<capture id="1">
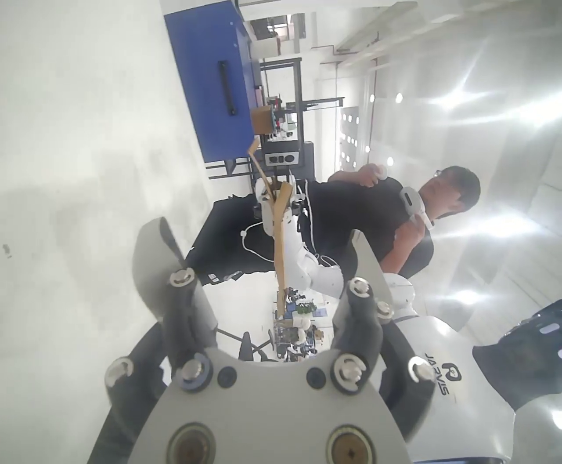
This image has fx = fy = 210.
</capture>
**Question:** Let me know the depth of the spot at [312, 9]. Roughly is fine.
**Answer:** Roughly 4496 millimeters.

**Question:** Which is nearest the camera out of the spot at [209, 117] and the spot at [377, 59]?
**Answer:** The spot at [209, 117].

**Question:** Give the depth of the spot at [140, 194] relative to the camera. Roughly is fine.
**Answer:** Roughly 339 millimeters.

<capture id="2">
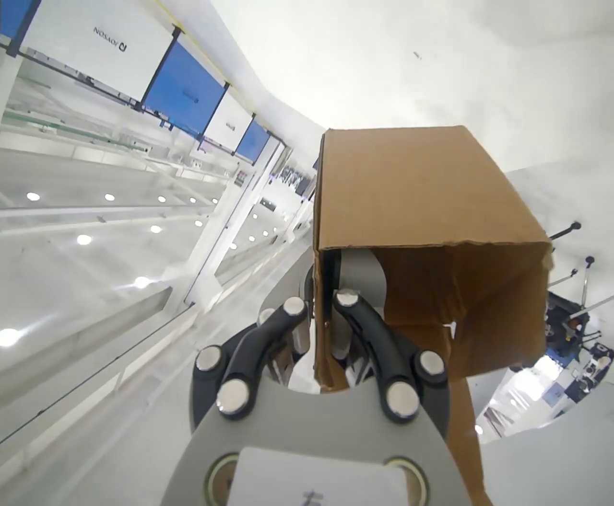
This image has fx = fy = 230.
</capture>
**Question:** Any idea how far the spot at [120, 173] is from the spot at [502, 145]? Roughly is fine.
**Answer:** Roughly 6727 millimeters.

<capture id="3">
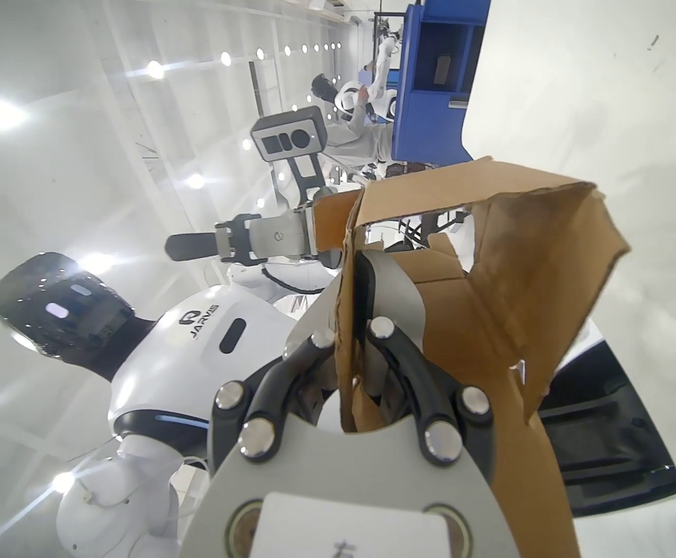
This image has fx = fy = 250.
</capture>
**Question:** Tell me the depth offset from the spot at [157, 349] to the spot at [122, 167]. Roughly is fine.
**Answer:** Roughly 2822 millimeters.

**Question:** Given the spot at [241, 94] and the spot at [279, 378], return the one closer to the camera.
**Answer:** The spot at [279, 378].

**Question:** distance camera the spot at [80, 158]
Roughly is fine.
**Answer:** Roughly 2773 millimeters.

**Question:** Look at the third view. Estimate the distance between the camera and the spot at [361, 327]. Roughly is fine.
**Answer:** Roughly 111 millimeters.

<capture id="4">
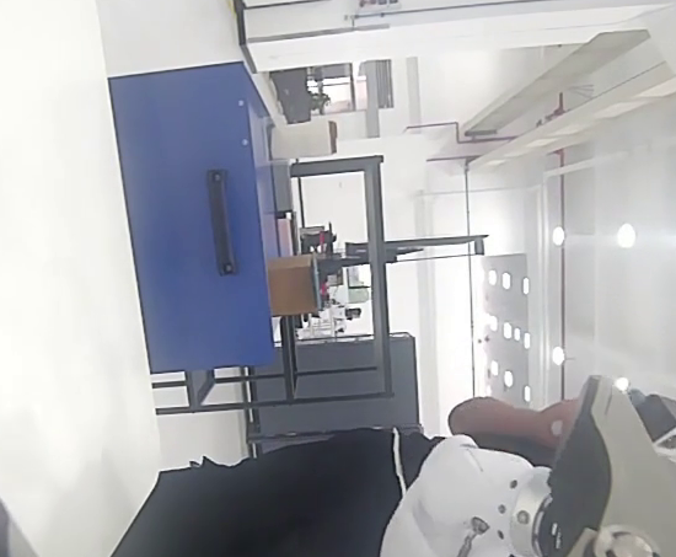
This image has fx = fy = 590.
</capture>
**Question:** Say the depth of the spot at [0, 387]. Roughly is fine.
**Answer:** Roughly 387 millimeters.

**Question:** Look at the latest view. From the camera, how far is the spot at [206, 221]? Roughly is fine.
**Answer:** Roughly 795 millimeters.

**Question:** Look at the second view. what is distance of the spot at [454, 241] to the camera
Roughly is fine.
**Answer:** Roughly 83 millimeters.

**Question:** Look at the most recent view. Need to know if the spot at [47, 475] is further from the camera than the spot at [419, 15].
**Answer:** No.

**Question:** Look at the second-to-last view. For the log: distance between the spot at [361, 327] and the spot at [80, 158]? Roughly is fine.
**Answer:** Roughly 4411 millimeters.

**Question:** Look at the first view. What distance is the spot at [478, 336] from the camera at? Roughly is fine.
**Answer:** Roughly 4084 millimeters.

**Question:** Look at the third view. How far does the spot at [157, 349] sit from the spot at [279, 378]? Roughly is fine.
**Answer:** Roughly 436 millimeters.

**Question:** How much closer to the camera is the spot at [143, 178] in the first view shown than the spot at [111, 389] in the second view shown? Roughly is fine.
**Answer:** 2939 millimeters.

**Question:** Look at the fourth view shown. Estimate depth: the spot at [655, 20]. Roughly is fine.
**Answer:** Roughly 5926 millimeters.

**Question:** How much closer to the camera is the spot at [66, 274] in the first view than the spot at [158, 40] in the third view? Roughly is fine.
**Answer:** 3131 millimeters.

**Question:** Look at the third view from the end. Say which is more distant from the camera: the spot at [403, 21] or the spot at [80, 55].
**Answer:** The spot at [80, 55].

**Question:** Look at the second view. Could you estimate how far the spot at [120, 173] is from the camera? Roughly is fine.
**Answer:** Roughly 4934 millimeters.

